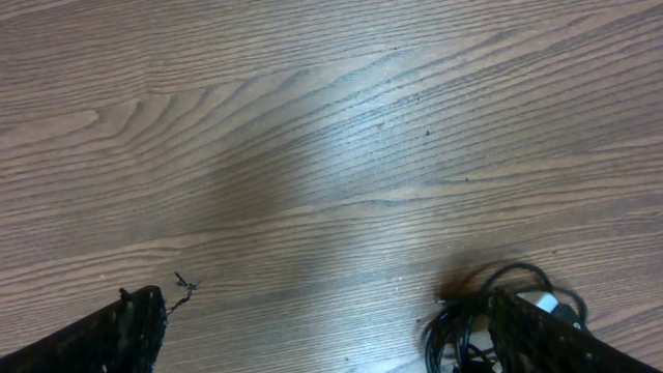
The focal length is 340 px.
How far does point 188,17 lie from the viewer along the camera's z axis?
28.5cm

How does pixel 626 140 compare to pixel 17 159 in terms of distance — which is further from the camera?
pixel 626 140

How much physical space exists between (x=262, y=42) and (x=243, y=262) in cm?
19.6

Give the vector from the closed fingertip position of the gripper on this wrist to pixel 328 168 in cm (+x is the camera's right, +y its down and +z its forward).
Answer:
(-0.2, -5.0, 20.8)

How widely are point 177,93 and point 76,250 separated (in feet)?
0.556

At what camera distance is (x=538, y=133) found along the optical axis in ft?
1.008

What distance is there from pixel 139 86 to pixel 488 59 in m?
0.307

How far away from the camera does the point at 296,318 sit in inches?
12.49

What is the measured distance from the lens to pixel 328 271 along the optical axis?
31.4 cm

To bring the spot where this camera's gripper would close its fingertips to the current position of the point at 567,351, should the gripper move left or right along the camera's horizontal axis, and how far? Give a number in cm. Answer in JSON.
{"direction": "right", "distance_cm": 4.7}

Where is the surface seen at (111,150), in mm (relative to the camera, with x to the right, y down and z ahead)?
(-194, -32, 294)

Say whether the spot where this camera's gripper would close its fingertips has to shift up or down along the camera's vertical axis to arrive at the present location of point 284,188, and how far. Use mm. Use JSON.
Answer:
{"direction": "up", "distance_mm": 33}

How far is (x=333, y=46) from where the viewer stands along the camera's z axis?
0.292 metres

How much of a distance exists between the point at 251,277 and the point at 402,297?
14.3 centimetres

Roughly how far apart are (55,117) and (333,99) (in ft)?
0.792

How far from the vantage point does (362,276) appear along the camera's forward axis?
0.315 metres

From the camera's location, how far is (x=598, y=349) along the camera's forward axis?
62 millimetres

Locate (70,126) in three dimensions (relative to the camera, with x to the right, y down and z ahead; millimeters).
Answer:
(-228, -52, 290)

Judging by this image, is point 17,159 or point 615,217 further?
point 615,217

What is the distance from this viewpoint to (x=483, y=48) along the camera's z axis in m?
0.297

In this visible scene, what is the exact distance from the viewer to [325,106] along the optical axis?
0.974 ft

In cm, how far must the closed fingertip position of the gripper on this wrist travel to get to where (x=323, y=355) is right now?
26.1

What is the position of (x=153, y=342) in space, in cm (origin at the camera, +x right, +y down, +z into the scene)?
(-4.8, 4.1, 8.9)

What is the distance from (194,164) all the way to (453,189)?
9.25 inches
